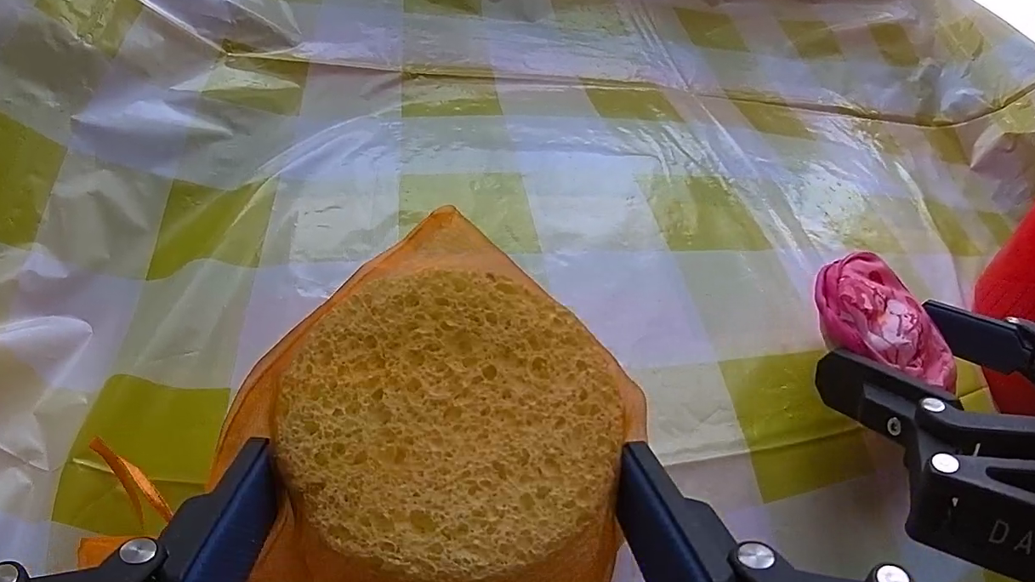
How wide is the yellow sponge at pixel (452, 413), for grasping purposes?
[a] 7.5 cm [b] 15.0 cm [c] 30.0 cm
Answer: [a] 7.5 cm
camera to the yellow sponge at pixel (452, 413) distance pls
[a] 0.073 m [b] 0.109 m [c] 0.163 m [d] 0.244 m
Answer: [b] 0.109 m
